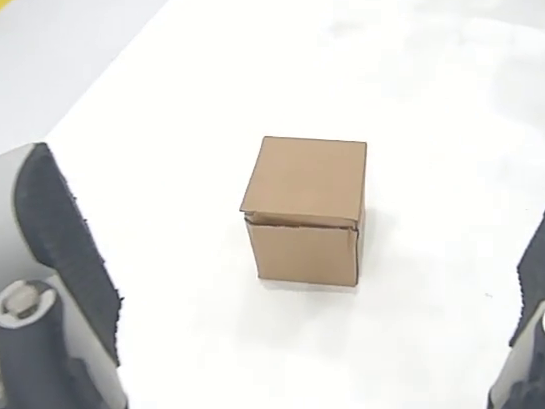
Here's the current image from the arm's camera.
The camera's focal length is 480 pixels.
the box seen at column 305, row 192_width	8.3 centimeters.
